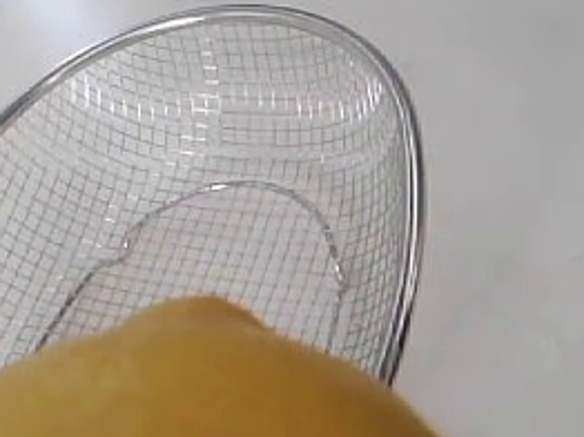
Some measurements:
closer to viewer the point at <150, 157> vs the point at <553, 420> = the point at <553, 420>
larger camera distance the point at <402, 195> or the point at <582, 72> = the point at <582, 72>
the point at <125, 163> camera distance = 45.9 centimetres
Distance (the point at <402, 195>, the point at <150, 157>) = 14.3 centimetres
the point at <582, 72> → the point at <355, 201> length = 10.3 centimetres
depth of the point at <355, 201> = 42.6 centimetres
